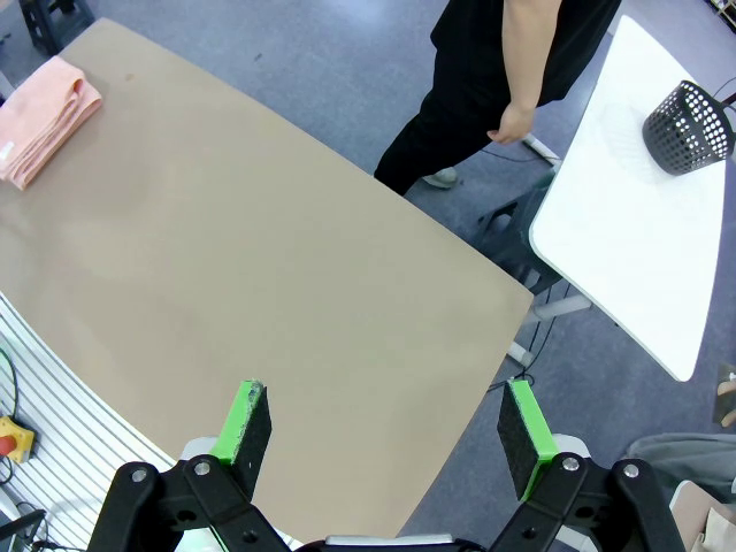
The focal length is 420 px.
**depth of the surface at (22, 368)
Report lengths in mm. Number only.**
664

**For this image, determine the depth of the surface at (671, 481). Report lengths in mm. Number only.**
1310

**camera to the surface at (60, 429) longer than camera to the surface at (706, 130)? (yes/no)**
no

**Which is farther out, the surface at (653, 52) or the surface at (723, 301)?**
surface at (723, 301)

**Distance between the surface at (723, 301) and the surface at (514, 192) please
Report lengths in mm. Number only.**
1743

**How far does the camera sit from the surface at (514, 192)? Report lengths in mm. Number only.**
1863

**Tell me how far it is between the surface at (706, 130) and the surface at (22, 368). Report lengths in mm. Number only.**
1745

